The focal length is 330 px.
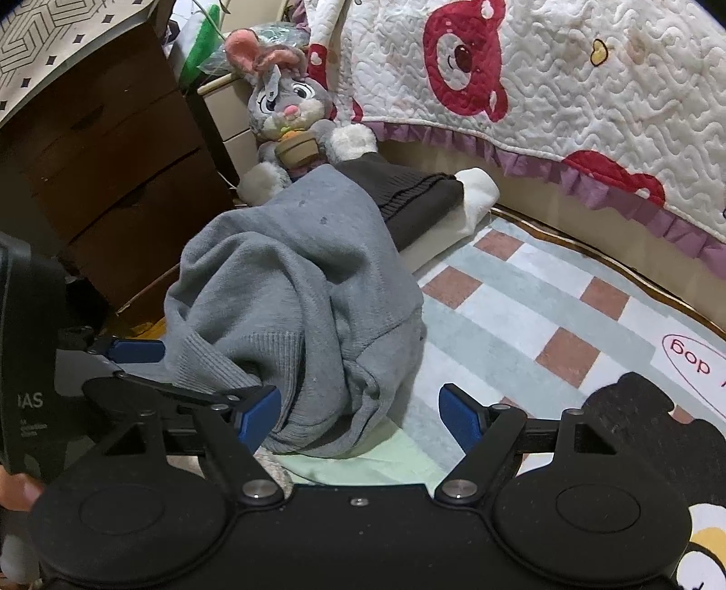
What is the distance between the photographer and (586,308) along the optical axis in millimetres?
411

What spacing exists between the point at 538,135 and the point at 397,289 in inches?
14.28

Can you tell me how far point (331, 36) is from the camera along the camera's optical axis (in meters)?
0.615

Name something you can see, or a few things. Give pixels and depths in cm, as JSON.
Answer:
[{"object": "dark folded garment", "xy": [409, 195], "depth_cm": 47.4}, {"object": "pale green cloth", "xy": [363, 463], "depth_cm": 34.4}, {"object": "plush rabbit", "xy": [291, 118], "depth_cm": 64.2}]

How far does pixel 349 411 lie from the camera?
1.129 ft

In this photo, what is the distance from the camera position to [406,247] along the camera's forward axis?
1.592ft

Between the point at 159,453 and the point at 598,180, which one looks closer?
the point at 159,453

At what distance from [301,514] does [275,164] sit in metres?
0.707

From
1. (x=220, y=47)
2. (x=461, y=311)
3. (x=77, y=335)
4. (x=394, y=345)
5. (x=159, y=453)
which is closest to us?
(x=159, y=453)

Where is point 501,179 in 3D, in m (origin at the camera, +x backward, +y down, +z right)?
(-0.560, -0.256, 0.263)

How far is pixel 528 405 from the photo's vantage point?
0.358 metres

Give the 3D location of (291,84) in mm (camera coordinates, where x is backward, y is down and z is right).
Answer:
(-627, -525, -157)

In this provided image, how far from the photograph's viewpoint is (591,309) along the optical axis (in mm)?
407

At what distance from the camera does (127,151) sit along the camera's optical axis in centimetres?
45.0

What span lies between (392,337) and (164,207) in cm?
51.1

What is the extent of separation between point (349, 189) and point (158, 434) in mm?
389

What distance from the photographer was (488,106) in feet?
1.551

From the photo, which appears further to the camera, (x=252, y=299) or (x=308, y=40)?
(x=308, y=40)
